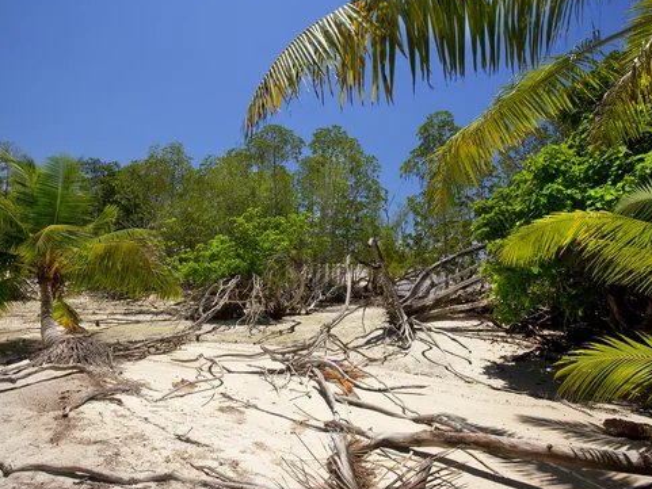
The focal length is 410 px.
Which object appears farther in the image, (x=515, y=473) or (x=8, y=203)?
(x=8, y=203)

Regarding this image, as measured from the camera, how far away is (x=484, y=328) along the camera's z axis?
880cm

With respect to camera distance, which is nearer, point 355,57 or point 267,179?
point 355,57

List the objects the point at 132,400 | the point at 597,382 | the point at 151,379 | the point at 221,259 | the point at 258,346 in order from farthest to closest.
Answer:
the point at 221,259, the point at 258,346, the point at 151,379, the point at 132,400, the point at 597,382

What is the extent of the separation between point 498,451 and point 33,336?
33.4ft

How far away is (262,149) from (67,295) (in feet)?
41.5

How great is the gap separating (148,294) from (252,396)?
474 cm

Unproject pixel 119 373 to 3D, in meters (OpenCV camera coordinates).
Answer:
(-2.80, 1.75, 5.39)

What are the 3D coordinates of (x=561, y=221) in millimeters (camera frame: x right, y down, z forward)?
(2116, -204, 3907)

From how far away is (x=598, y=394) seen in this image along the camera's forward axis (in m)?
3.02

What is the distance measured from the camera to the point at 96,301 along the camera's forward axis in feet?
58.2

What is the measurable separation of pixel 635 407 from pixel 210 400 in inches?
199

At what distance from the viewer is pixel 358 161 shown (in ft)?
62.8

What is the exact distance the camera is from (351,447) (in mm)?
3024

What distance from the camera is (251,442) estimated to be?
3.45m

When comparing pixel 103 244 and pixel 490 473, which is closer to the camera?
pixel 490 473

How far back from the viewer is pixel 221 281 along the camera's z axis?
481 inches

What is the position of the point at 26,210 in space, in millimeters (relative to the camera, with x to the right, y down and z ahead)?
(-5658, -641, 7436)

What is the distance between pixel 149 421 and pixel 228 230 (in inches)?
578

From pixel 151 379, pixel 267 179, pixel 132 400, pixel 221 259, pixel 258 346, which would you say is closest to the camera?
pixel 132 400

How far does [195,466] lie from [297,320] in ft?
31.8

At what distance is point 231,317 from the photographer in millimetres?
12885

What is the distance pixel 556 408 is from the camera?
5126 millimetres
